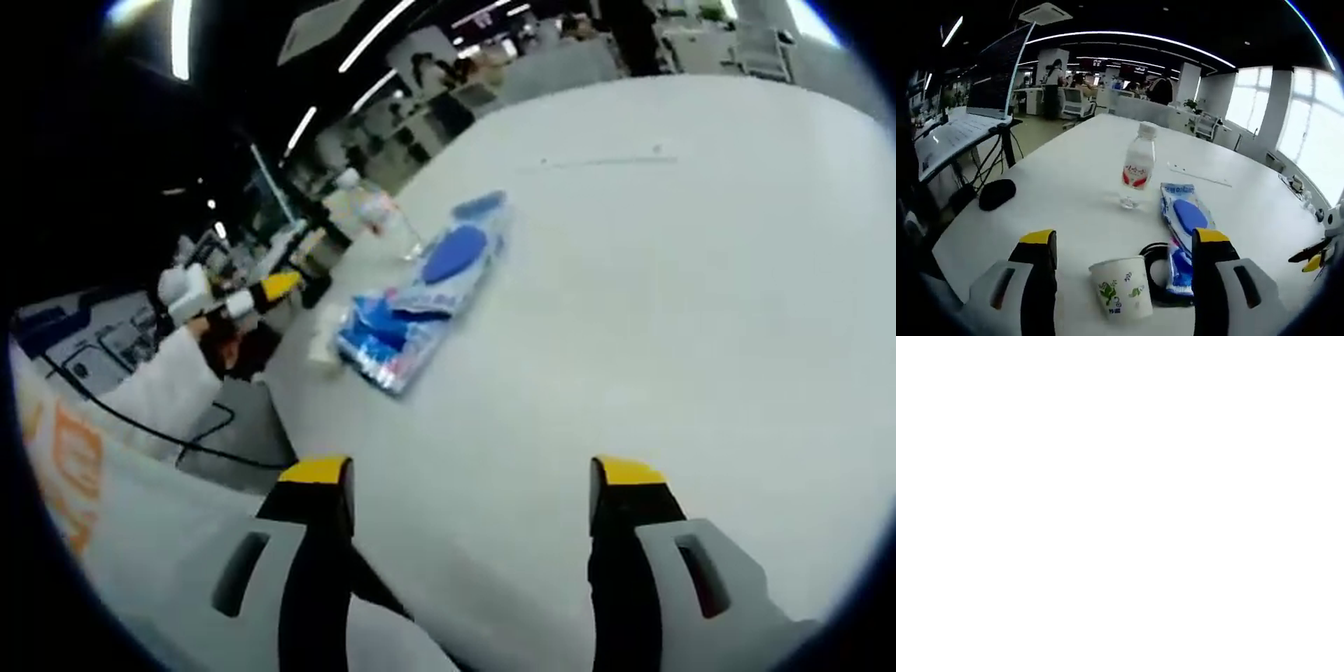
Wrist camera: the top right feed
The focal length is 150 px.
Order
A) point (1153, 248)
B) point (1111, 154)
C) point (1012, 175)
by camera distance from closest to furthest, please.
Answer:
point (1153, 248), point (1012, 175), point (1111, 154)

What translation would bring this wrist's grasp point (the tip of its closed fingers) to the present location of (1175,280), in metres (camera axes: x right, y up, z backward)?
(0.070, -0.098, -0.019)

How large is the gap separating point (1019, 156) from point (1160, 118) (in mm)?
1787

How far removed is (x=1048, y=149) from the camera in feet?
1.486

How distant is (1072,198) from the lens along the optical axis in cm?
29.4

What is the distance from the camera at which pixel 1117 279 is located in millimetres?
126

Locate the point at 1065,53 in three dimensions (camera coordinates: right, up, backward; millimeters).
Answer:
(-1889, 3601, -3402)

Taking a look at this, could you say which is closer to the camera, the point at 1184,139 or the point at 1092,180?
the point at 1092,180

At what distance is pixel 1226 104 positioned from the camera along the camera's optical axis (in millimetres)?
3469

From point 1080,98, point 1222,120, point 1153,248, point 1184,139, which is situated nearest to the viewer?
point 1153,248

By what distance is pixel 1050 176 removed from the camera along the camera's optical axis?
13.33 inches

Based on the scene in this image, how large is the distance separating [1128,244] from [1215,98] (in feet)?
18.393

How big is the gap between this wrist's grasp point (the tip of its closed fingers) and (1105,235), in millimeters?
136

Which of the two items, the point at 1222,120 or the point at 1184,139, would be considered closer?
the point at 1184,139

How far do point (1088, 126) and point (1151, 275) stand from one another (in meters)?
0.698

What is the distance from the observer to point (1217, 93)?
3.966 meters

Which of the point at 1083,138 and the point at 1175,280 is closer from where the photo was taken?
the point at 1175,280

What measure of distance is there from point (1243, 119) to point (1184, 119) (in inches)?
66.89

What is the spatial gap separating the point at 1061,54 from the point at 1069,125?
2.878m

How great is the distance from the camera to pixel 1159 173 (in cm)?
45.2

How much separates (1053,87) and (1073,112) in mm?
1026

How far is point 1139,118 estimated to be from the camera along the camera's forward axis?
1.089m

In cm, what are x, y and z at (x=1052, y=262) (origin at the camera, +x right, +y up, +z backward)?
(-4.7, -6.2, -7.3)

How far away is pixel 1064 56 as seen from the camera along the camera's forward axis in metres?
3.451

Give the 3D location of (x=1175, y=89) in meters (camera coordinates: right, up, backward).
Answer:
(1.986, 2.976, -4.947)

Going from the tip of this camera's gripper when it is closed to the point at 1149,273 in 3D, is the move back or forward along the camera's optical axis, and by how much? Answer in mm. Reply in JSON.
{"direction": "forward", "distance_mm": 58}

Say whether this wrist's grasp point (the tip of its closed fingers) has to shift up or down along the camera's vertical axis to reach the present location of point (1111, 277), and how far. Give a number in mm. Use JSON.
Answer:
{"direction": "down", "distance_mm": 70}
